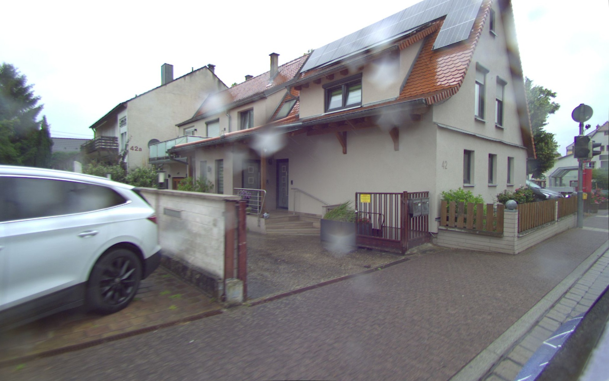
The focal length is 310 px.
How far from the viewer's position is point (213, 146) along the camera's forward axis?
12.3 m

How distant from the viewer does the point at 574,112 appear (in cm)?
1138

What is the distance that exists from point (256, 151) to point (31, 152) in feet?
128

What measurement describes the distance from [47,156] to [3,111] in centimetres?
604

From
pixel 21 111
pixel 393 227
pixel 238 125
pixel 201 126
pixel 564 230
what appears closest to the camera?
pixel 393 227

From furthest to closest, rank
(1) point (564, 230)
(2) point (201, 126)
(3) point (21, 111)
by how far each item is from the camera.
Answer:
(3) point (21, 111)
(2) point (201, 126)
(1) point (564, 230)

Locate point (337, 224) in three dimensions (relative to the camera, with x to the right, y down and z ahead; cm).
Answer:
(99, 97, 848)

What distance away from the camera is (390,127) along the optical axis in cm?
814

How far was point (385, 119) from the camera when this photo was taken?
8.17 m

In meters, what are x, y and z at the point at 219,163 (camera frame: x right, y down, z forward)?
(-3.23, -0.88, 12.55)

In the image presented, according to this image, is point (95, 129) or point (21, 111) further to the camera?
point (21, 111)

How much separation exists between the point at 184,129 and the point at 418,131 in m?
17.9

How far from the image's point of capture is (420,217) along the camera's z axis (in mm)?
7476

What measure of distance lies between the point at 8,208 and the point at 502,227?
7947mm

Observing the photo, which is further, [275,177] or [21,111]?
[21,111]

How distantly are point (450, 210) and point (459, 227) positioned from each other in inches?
18.1

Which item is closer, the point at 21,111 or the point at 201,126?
the point at 201,126

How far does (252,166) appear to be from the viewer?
12.1 metres

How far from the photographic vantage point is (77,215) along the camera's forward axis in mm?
3332

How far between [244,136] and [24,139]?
42.3m

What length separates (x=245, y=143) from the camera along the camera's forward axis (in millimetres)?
10981

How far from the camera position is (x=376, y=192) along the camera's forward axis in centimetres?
898

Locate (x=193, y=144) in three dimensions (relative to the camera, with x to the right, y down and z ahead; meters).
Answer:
(-4.49, -1.70, 13.16)
